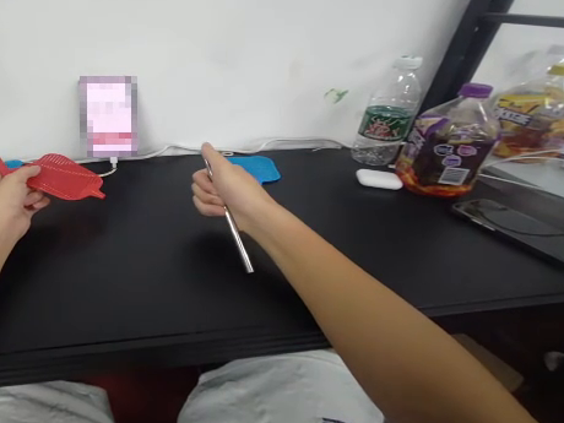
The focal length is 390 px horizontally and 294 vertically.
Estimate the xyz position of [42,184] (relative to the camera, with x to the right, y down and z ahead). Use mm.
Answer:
(-273, -30, 408)

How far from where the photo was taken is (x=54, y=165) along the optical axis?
440 millimetres

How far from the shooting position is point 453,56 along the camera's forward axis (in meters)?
0.733

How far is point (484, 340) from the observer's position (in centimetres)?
127.7

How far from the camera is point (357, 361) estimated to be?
387mm

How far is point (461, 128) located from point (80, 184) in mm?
493

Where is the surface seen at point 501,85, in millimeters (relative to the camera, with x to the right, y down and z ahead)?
(369, -302, 818)

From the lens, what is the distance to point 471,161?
627 mm

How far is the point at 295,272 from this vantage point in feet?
1.349

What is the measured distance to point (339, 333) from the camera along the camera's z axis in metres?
0.393

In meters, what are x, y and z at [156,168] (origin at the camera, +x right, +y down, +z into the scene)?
(-0.209, -0.090, 0.662)

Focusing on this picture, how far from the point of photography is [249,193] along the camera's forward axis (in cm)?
41.5

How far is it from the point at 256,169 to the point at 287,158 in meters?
0.162

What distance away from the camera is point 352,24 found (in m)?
0.629
